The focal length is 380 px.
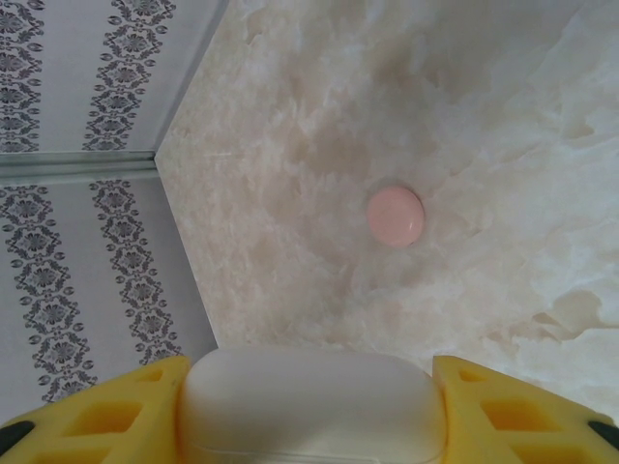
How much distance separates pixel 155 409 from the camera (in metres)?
0.068

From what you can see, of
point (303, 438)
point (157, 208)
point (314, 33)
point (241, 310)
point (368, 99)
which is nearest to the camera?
point (303, 438)

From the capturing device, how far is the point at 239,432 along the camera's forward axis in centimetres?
7.1

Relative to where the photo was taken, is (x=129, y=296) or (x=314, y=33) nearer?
(x=314, y=33)

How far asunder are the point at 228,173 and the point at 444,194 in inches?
12.16

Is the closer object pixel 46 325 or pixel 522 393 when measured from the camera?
pixel 522 393

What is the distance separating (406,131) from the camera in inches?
11.60

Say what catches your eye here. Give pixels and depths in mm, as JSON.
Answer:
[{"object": "pink case", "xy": [396, 216], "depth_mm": 293}]

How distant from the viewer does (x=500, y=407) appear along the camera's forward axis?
68 mm

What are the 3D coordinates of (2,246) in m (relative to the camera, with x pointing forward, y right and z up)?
(0.570, -0.466, -0.017)

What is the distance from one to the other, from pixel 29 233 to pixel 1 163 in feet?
0.384

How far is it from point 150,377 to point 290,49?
366mm

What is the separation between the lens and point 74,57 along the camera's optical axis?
0.478 m

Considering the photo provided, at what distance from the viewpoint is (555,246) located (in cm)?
23.0

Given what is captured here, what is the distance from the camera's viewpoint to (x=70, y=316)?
1.923 feet

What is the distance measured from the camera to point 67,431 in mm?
61

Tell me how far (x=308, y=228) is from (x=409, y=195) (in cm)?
14.0

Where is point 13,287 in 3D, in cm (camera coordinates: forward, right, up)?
(55.9, -44.1, -7.7)
